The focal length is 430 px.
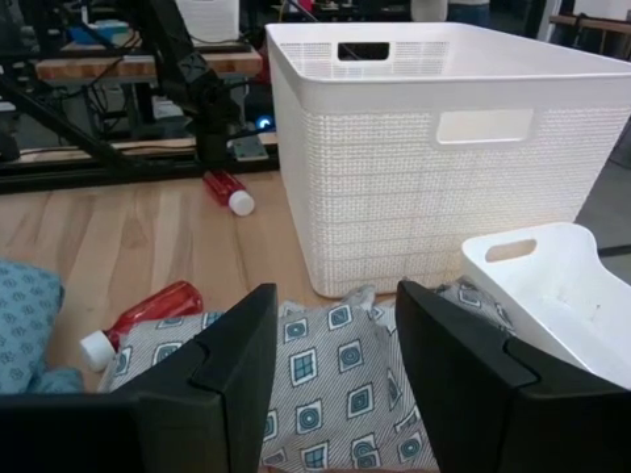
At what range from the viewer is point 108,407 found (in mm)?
34

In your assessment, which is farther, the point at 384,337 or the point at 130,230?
the point at 130,230

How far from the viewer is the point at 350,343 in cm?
27.6

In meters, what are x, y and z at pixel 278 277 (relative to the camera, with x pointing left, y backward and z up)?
(0.041, -0.462, -0.044)

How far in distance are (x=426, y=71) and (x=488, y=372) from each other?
2.250ft

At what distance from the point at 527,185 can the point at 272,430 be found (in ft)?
0.99

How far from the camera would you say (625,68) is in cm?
37.2

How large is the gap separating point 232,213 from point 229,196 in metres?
0.03

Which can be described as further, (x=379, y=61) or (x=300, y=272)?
(x=379, y=61)

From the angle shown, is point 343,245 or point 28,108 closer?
point 343,245

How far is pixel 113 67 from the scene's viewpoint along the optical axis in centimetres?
153.0

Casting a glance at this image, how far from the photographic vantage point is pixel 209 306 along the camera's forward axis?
0.42 metres

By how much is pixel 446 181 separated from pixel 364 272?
4.50 inches

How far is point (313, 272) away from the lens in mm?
431

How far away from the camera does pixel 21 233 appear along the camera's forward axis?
0.53 meters

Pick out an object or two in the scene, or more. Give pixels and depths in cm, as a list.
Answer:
- grey patterned cloth (334, 381): 26.2 cm

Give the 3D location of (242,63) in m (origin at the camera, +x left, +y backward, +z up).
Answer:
(0.225, -1.309, 0.532)

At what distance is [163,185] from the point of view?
65.1 cm
